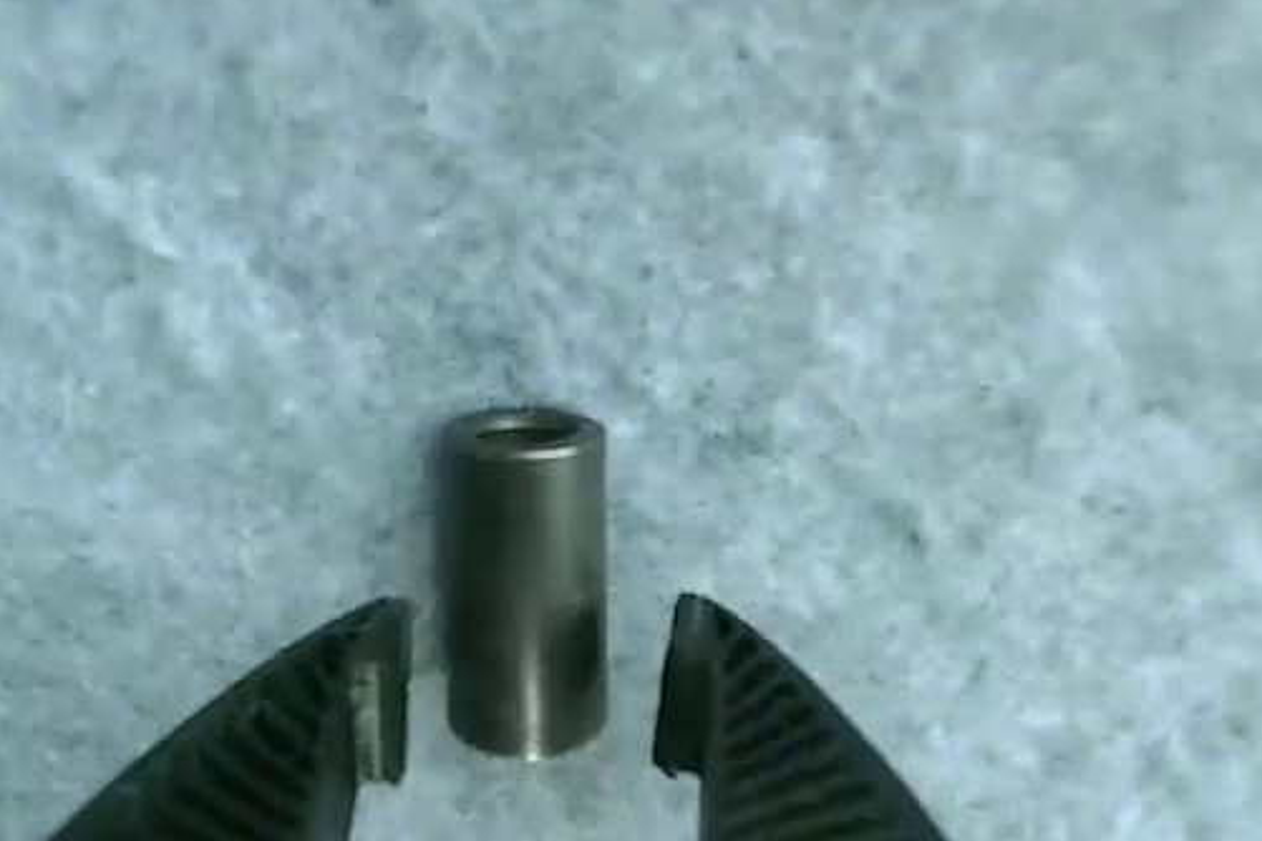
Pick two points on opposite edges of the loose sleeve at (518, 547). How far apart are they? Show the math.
Actual span ≈ 3.5 cm
Opposite edges: (518, 409), (518, 756)
Apparent span = 756 − 409 = 347 px
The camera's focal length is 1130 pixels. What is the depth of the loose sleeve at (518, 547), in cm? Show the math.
Distance = focal length × actual span / apparent span = 1130 × 3.5 / 347 = 11.4 cm
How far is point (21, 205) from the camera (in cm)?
12.0
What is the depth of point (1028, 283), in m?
0.122
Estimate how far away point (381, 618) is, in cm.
11.3
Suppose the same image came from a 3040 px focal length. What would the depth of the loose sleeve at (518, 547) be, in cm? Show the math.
Distance = focal length × actual span / apparent span = 3040 × 3.5 / 347 = 30.7 cm
